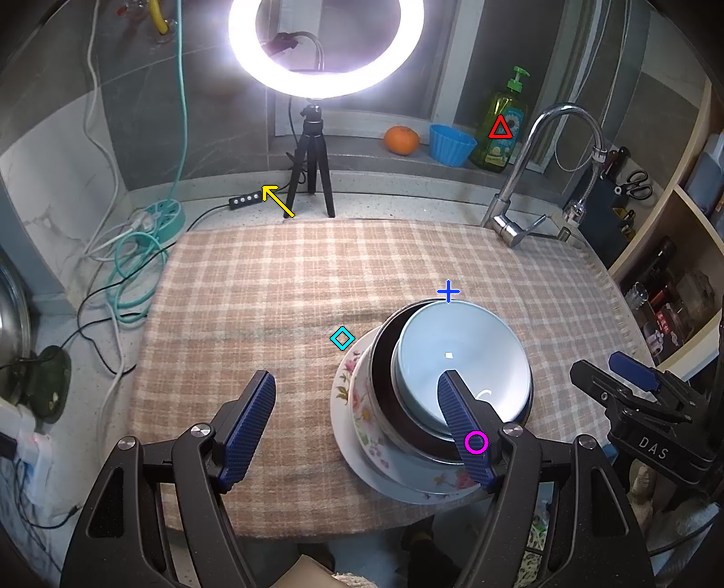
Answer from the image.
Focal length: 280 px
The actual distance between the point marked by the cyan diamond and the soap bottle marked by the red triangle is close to 569 mm.
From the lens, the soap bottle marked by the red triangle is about 473 mm away.
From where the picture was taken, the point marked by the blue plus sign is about 379 mm away.
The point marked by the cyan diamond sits 321 mm from the camera.
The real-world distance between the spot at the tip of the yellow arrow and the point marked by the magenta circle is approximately 571 mm.
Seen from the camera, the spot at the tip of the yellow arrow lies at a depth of 518 mm.
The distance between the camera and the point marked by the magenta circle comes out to 74 mm.
